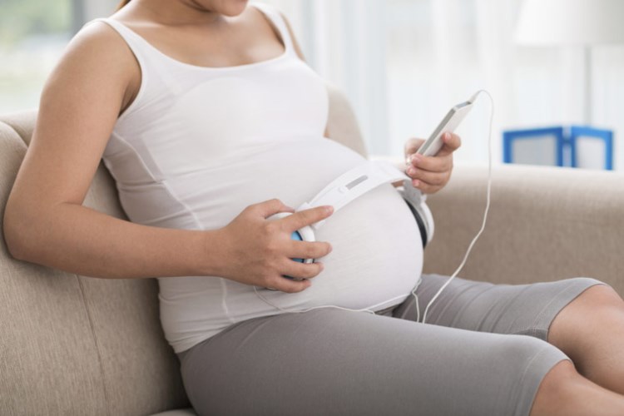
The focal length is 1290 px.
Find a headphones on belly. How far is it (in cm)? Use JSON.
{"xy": [358, 189], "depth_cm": 167.0}
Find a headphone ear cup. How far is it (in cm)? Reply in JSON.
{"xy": [423, 220], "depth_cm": 178.5}
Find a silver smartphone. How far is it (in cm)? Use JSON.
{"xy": [445, 127], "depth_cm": 174.2}
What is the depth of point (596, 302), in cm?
163.2
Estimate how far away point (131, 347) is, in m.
1.733
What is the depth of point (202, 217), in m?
1.684
